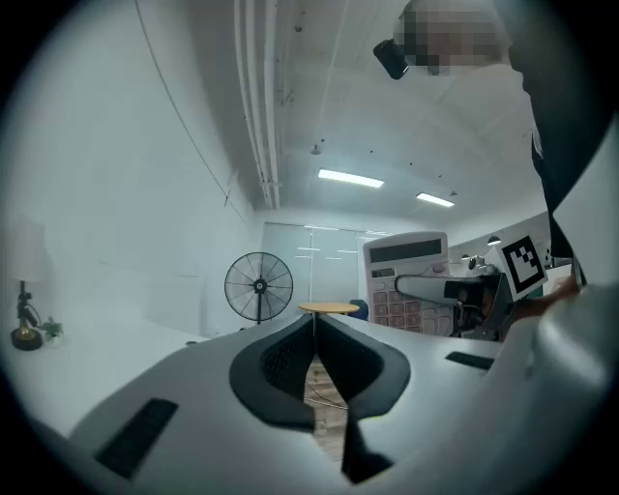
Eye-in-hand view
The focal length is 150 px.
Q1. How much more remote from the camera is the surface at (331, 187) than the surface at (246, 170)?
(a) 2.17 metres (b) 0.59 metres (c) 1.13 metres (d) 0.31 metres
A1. (c)

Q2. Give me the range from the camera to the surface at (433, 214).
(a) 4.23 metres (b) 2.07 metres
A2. (a)

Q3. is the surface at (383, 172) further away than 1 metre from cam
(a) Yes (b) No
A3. (a)

